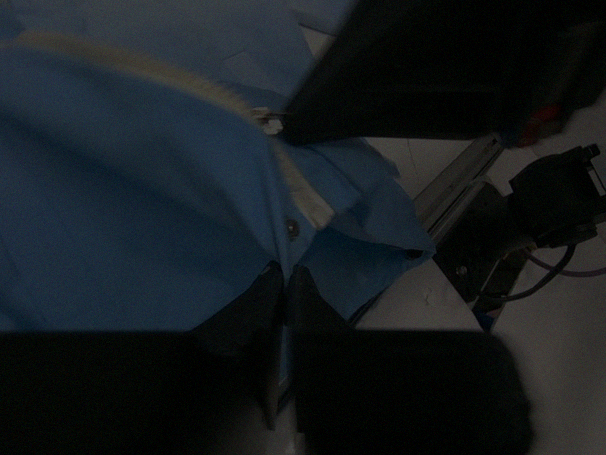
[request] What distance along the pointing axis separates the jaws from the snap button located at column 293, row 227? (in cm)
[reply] 1.0 centimeters.
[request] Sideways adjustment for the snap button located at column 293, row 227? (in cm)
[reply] Right 0.2 centimeters.
